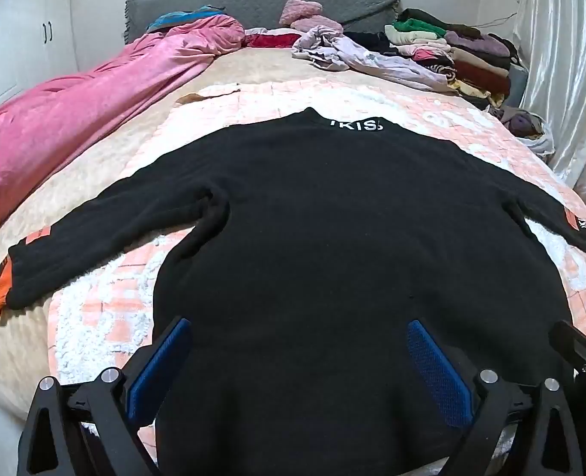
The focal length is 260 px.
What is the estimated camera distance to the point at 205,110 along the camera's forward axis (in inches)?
18.39

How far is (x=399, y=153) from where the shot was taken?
1.073 feet

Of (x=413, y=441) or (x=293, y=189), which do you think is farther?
(x=293, y=189)

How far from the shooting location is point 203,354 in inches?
5.87

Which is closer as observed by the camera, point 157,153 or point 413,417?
point 413,417

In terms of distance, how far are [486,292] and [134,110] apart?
2.483ft

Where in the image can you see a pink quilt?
(67, 115)

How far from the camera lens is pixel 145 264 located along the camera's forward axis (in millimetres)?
203

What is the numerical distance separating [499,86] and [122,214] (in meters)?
2.198

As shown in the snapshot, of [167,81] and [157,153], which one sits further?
[167,81]

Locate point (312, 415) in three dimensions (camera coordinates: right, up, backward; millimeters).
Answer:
(11, -106, -131)

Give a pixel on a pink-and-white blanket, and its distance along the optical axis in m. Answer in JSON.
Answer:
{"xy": [431, 107], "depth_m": 0.589}

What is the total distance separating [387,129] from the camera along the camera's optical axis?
38.7 cm

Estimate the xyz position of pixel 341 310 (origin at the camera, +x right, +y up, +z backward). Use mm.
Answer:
(33, -49, -174)

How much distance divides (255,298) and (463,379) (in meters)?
0.139

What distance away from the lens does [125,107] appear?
1.602 feet

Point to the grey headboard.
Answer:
[259,4]

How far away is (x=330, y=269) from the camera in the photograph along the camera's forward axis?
195mm

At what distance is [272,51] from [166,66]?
79.6 cm

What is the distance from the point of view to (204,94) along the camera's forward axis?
0.528 m

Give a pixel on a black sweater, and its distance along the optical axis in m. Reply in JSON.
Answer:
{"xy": [324, 231], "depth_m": 0.222}

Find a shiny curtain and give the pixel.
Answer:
[581,72]
